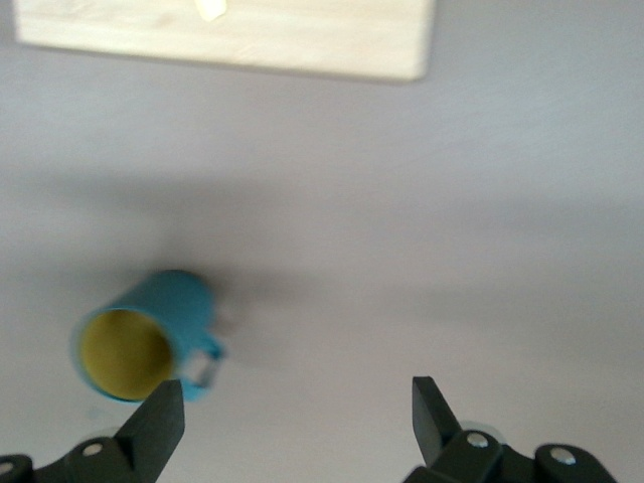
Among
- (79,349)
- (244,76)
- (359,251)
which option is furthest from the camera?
(359,251)

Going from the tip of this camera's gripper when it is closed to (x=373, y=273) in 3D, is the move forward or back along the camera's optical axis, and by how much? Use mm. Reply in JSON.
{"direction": "forward", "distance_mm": 205}

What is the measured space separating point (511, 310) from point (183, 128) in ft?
1.14

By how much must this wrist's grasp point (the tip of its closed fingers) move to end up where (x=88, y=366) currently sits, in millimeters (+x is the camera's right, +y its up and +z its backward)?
(-169, -34, -130)

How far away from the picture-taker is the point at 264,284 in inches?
14.73

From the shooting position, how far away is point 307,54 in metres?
0.32

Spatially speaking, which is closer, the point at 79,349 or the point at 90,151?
the point at 79,349

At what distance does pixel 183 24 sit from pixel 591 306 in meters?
0.44

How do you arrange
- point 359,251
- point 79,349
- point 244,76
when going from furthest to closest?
point 359,251, point 244,76, point 79,349

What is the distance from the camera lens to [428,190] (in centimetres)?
35.1

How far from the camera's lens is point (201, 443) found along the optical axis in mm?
414

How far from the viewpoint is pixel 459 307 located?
37.5cm

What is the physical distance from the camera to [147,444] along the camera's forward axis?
119 millimetres

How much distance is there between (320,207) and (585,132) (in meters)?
0.24

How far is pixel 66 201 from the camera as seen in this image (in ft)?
1.17

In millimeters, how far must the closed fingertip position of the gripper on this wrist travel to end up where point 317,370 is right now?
240

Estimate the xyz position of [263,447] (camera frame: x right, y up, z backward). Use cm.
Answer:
(-6.6, -21.9, -41.5)

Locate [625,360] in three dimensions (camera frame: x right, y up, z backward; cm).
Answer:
(29.8, -11.7, -38.2)

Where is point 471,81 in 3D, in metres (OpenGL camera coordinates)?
(0.125, 0.138, -0.329)

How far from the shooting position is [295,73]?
32.7 cm

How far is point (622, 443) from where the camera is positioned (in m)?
0.40

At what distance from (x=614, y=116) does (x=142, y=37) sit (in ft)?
1.32

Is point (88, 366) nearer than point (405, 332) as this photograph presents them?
Yes

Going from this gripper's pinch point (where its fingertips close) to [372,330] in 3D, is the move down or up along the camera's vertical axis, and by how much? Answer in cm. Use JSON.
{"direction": "down", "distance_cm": 2.6}

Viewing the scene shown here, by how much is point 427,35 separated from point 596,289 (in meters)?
0.28

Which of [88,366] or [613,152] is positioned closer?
[88,366]

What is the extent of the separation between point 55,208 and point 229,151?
17.4 cm
